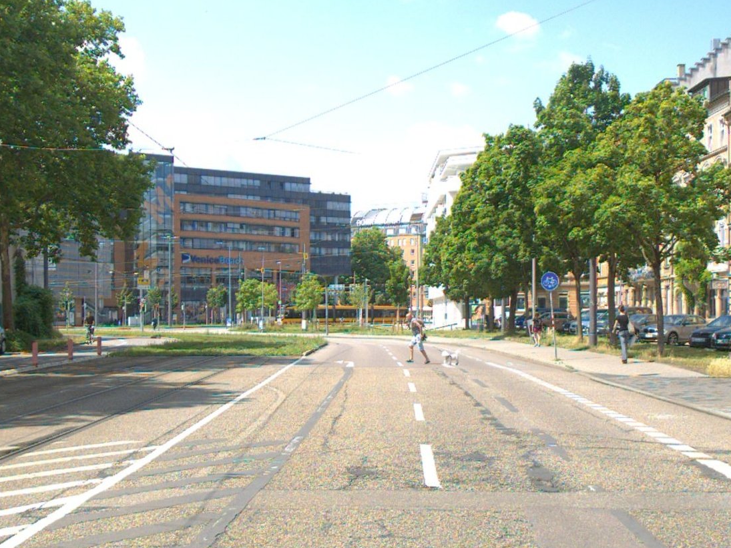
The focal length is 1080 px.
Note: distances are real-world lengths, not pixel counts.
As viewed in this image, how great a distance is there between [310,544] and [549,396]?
591 inches

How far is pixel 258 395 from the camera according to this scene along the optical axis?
70.1ft

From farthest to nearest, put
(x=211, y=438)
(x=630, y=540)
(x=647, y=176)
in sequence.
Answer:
(x=647, y=176) → (x=211, y=438) → (x=630, y=540)

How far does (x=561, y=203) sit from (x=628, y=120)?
30.7 feet

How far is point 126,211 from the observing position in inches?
2040

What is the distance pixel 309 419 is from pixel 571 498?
7.56 meters

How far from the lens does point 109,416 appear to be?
17304mm

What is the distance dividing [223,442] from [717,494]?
20.5 ft

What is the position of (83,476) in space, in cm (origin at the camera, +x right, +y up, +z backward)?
(-279, -191, -1062)

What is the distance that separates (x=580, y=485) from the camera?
1040 centimetres

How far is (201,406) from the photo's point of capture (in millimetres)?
18943

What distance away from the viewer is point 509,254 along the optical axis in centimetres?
6296

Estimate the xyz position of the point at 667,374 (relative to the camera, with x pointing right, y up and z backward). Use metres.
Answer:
(8.22, -2.59, -29.18)

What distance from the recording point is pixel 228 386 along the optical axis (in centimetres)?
2475

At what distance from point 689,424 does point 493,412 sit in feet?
10.4

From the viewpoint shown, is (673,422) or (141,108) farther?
(141,108)

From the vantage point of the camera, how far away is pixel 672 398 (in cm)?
2195

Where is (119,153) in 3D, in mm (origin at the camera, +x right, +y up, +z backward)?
(-12815, 5962, -56386)

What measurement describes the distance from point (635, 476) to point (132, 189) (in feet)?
143

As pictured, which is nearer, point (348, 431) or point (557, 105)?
point (348, 431)

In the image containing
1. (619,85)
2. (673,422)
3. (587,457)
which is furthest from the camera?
(619,85)

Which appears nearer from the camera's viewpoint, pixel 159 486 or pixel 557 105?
pixel 159 486

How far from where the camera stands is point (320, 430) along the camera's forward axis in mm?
14825
